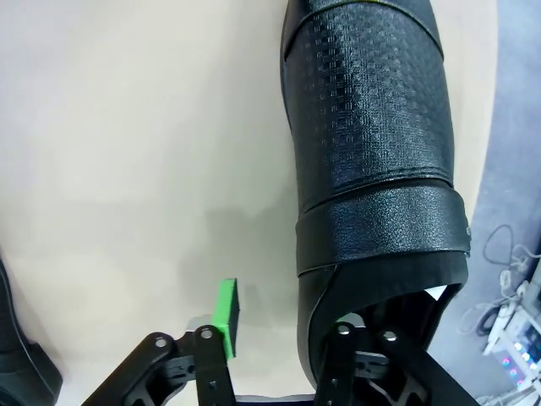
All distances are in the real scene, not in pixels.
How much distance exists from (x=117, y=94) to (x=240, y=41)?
76 mm

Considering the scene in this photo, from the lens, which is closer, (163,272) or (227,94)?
(227,94)

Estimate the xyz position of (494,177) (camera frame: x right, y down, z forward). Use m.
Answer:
(1.042, -0.151, 1.152)

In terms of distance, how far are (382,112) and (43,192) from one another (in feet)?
0.69

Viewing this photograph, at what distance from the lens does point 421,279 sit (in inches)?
3.46

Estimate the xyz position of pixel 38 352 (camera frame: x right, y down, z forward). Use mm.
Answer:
(-246, 151, 231)

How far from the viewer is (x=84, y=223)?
183mm

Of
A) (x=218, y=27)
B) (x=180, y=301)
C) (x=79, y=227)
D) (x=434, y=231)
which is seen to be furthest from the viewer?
(x=180, y=301)

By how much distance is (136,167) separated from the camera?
0.17 m

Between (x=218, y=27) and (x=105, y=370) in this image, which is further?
(x=105, y=370)

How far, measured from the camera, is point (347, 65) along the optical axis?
0.11 meters

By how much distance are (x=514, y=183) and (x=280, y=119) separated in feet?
5.12

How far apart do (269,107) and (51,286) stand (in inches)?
8.73

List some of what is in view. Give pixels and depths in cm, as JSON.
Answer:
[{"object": "black dress shoe", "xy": [372, 128], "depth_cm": 10.3}, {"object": "worktop", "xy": [128, 128], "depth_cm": 16.0}]

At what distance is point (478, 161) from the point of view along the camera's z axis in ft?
0.59

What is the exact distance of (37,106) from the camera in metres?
0.15

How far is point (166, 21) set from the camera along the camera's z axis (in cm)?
13.7

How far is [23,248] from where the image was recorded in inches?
7.40
